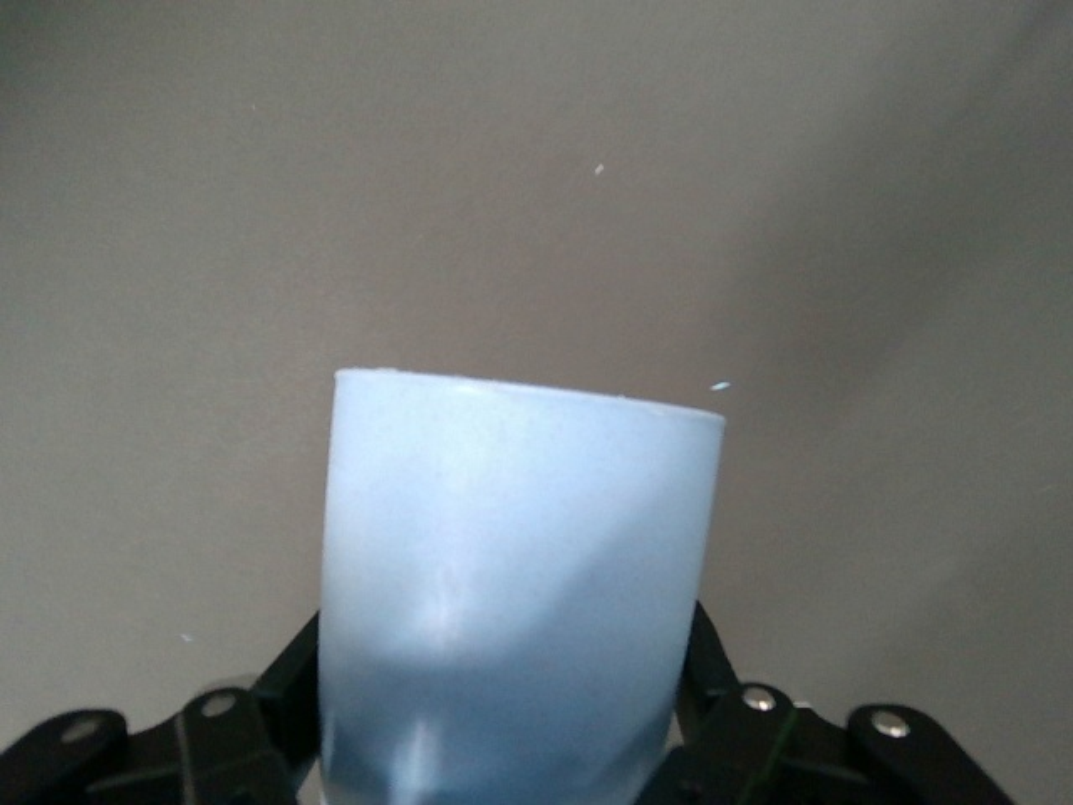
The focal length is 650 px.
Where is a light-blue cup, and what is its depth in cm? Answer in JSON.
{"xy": [515, 529], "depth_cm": 10.1}
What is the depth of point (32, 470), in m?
0.43
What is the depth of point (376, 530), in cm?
10.8
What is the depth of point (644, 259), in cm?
38.4
